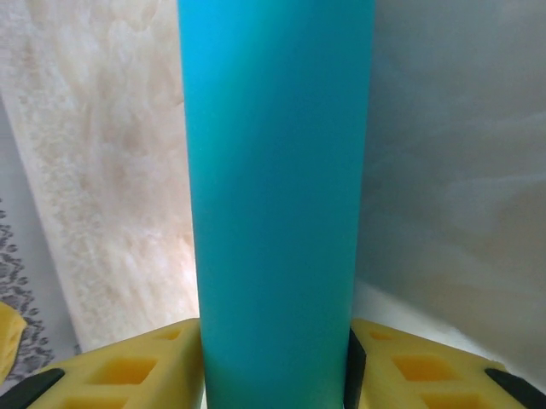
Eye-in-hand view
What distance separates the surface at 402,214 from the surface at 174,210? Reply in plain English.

distance from the surface at 402,214 to the surface at 174,210 is roughly 13.6 cm

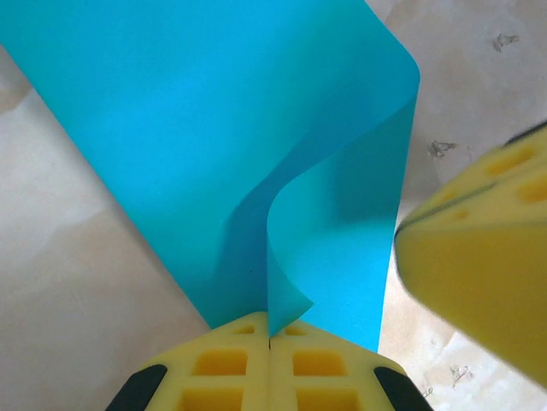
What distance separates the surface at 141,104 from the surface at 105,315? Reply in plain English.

distance from the surface at 141,104 to the surface at 105,315 is roughly 5.2 cm

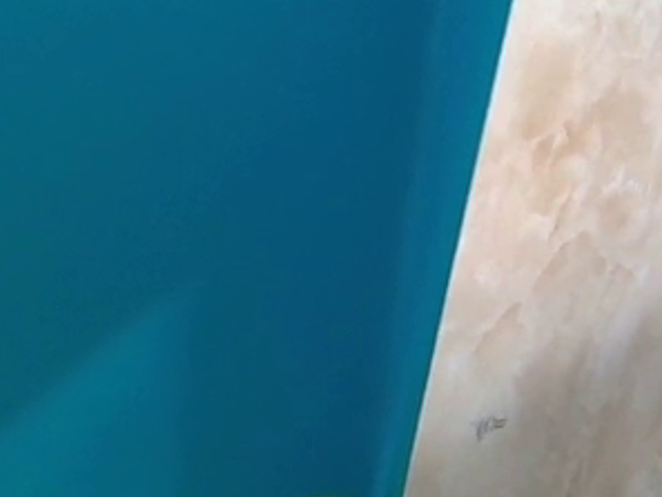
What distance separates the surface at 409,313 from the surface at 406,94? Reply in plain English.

distance from the surface at 409,313 to the surface at 406,94 is roughly 4.2 cm

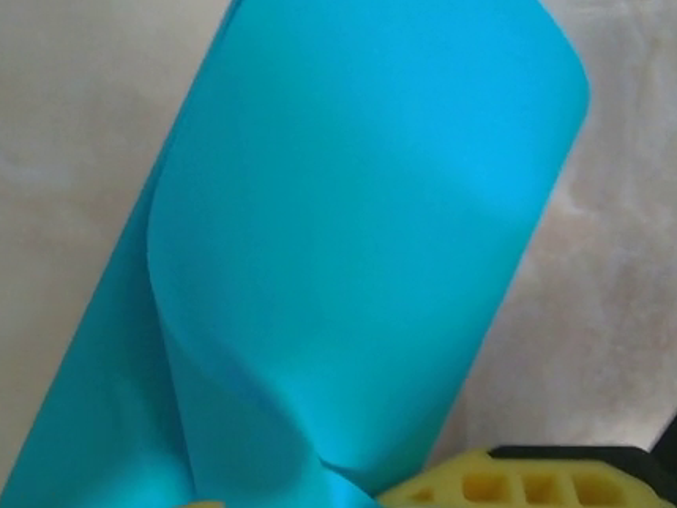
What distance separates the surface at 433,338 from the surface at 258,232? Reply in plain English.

distance from the surface at 433,338 to the surface at 258,232 is roughly 5.9 cm

